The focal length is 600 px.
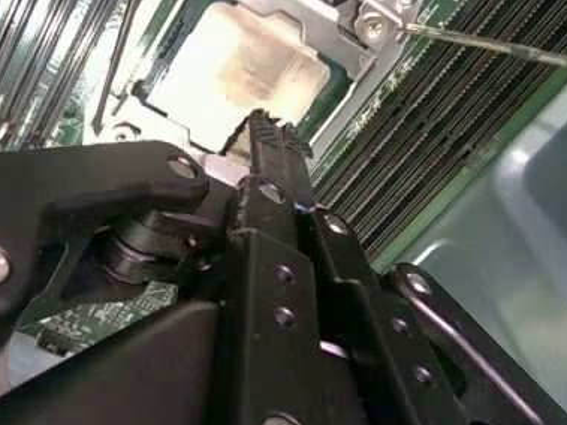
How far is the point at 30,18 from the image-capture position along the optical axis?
0.538 ft

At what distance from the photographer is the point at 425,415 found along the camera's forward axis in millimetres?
79

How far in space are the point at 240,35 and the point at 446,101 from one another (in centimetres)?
7.1

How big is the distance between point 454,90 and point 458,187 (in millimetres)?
38

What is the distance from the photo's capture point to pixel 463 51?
18.6 centimetres

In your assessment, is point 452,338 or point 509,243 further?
point 509,243

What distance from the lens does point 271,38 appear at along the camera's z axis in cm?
17.1

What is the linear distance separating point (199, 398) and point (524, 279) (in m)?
0.138

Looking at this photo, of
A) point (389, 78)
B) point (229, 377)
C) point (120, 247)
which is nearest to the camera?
point (229, 377)

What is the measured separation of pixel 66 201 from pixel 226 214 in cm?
3.7

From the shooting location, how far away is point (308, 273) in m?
0.098

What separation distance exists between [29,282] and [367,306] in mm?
53

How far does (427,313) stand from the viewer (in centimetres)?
11.3

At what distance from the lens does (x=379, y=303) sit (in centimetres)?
10.0

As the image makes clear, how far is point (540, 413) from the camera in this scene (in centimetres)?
10.0

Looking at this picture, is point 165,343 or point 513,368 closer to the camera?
point 165,343

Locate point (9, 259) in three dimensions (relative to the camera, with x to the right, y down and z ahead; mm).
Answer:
(-33, 6, 69)

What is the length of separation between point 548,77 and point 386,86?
5.2cm

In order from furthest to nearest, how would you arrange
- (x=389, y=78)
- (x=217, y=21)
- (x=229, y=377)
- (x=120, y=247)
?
1. (x=389, y=78)
2. (x=217, y=21)
3. (x=120, y=247)
4. (x=229, y=377)

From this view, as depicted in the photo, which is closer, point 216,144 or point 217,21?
point 217,21

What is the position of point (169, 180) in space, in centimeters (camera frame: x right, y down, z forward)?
(-2.1, -0.6, 10.5)

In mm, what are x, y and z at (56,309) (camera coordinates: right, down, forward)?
(-37, 16, 95)

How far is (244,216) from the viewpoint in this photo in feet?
0.361
